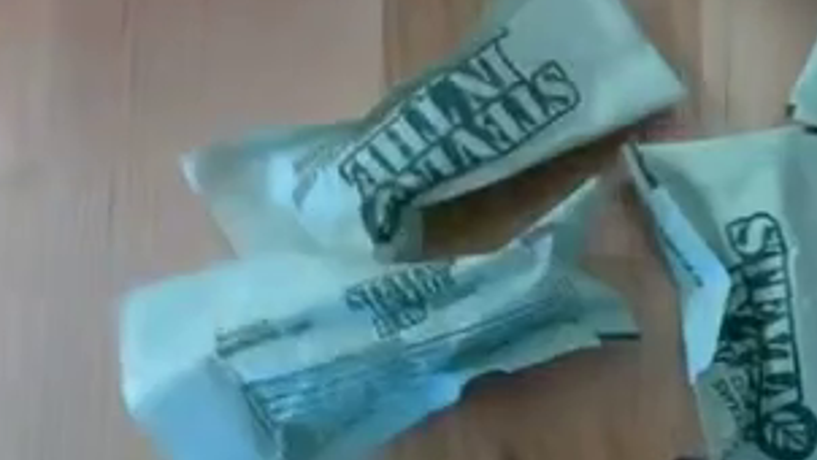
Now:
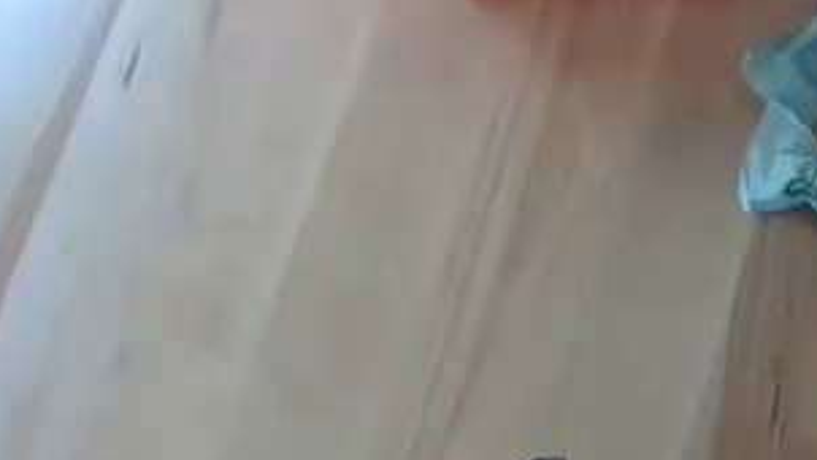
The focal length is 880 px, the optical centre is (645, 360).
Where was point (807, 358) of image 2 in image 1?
[565, 425]
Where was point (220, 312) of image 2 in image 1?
out of view
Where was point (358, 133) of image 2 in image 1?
out of view
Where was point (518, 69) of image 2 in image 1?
out of view
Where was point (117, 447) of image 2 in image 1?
out of view
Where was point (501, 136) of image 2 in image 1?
out of view
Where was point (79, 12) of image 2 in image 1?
out of view
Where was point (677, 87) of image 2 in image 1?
out of view
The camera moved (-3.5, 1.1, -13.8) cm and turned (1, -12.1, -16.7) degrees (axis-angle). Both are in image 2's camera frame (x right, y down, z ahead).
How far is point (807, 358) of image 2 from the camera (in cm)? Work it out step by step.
Match in image 1: (565, 425)
Lens distortion: small
Without the rotation = (565, 425) rotated by (-1, 12.1, 16.7) degrees = (731, 442)
Parallax in y = 442 - 358 = 84 px
Pixels from centre = 442 - 360 = 82 px
Depth = (focal length * move down - pixels from centre * move ahead) / parallax = (880 * 1.1 - 82 * (-13.8)) / 84 = (968 - (-1131.6)) / 84 = 2099.6 / 84 = 25.0 cm
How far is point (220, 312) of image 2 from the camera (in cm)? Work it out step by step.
Match in image 1: out of view, so can't triangulate
Estimated depth: about 26.8 cm
